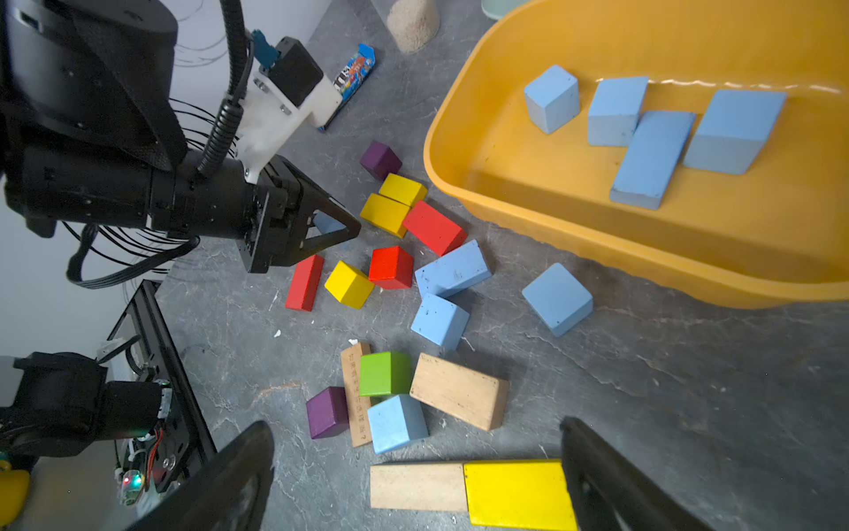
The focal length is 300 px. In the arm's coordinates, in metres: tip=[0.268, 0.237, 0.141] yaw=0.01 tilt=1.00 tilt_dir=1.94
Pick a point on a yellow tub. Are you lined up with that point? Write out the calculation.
Yellow tub: at (458, 115)
Where the gripper would land if lowered vertically: (510, 425)
Gap right in the image ≈ -0.004 m
Gap up in the image ≈ 0.217 m
Image right, in the arm's axes = (cos(yaw), sin(yaw)) = (cos(0.01), sin(0.01)) = (1.000, 0.010)
Image up, in the arm's axes = (-sin(yaw), cos(yaw)) = (-0.010, 1.000)
Move = gap right * image right + gap up * image up = -0.004 * (1.000, 0.010) + 0.217 * (-0.010, 1.000) = (-0.006, 0.217) m
Target = tip + move = (0.268, 0.237) + (-0.006, 0.217) = (0.262, 0.454) m
Length of the move = sqrt((-0.006)^2 + 0.217^2) = 0.217 m
Lined up (within 0.02 m)? 0.217 >= 0.02, so no
